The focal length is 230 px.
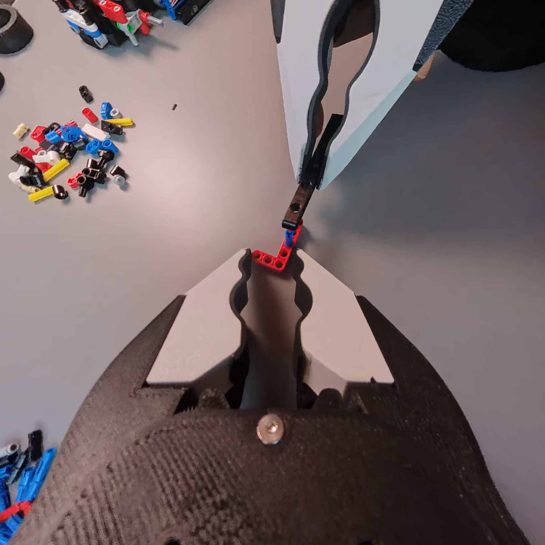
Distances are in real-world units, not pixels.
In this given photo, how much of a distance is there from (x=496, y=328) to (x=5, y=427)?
1.000 feet

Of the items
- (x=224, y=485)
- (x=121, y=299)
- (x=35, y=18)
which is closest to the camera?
(x=224, y=485)

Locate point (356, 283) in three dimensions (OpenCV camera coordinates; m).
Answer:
(0.055, 0.008, 0.149)

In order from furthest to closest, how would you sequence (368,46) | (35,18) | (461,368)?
(35,18) → (368,46) → (461,368)

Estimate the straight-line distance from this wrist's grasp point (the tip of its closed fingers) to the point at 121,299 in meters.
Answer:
0.108

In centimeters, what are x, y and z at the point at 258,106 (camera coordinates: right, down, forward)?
(-1.2, -13.7, 18.9)

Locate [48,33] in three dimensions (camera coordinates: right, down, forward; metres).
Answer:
(-0.220, -0.234, 0.224)

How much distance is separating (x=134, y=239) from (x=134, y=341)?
117 mm

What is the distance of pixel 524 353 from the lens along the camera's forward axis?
13.3 centimetres

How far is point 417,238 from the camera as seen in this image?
6.06 inches

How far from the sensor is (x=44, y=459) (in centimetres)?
13.1

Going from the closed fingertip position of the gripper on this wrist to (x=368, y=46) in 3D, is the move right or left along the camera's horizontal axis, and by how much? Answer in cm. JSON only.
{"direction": "right", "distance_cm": 8.2}

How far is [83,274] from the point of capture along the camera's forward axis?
162 millimetres

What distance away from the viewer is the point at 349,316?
85mm

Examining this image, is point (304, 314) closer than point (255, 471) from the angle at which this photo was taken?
No

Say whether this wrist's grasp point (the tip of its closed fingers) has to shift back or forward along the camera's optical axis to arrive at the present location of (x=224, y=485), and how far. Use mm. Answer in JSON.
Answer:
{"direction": "back", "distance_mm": 110}

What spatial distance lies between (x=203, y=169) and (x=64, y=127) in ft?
0.367

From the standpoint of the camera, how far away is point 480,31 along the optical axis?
0.558 feet

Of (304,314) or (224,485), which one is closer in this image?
(224,485)

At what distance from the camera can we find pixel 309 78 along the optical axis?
10.9 cm

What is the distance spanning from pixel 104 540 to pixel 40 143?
26.4cm

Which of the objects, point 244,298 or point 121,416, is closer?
point 121,416

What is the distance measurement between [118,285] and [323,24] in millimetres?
184

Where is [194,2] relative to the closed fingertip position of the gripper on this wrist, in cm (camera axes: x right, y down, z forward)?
(-7.2, -23.6, 6.0)

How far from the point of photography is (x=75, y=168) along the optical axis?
0.184 meters

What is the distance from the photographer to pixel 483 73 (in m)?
0.181

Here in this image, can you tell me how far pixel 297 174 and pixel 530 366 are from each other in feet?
0.574
